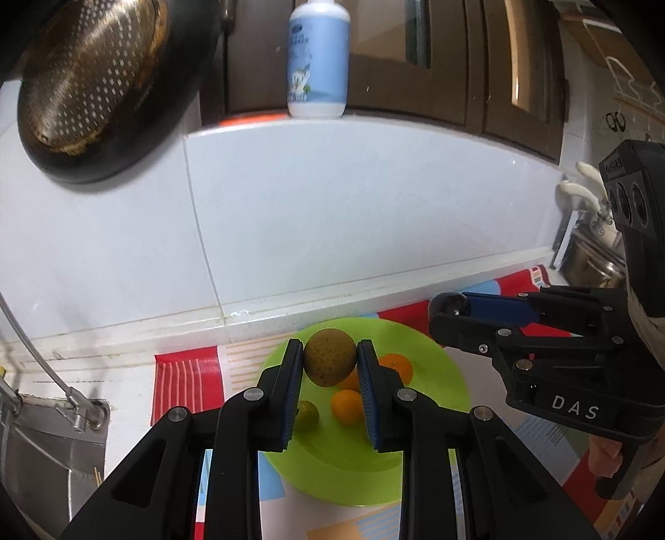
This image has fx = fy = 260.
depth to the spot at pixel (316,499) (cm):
16
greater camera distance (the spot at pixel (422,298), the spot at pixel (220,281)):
spot at pixel (422,298)
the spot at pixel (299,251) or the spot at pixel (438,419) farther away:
spot at pixel (299,251)
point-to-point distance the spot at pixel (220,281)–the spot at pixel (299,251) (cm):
9
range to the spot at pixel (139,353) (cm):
25
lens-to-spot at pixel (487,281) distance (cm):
38
